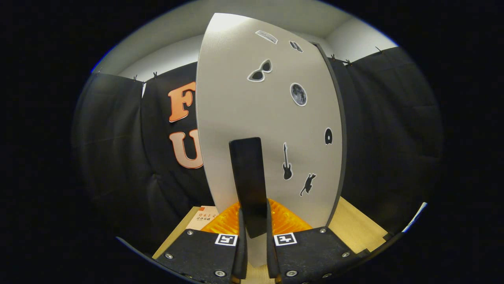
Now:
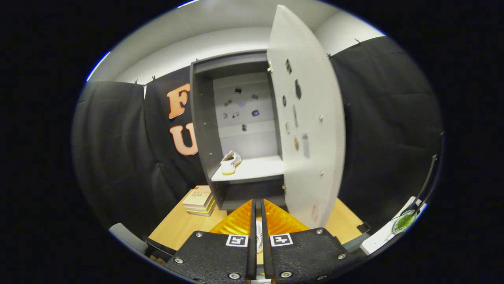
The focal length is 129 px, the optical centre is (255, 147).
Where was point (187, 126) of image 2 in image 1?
[191, 133]
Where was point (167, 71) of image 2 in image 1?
[171, 67]
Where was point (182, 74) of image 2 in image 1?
[188, 72]
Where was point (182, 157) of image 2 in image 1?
[183, 169]
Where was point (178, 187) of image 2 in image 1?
[179, 203]
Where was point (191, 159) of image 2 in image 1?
[195, 174]
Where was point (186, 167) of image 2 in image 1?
[189, 182]
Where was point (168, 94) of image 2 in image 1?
[170, 93]
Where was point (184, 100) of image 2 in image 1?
[188, 101]
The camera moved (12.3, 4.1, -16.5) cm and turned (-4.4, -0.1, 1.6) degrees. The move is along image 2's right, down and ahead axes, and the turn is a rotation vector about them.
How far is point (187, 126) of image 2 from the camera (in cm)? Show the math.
In image 1: (191, 133)
Lens distortion: too large to triangulate
Depth by eye: about 95.6 cm
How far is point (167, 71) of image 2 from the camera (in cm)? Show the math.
In image 1: (171, 67)
Lens distortion: too large to triangulate
Depth by eye: about 82.1 cm
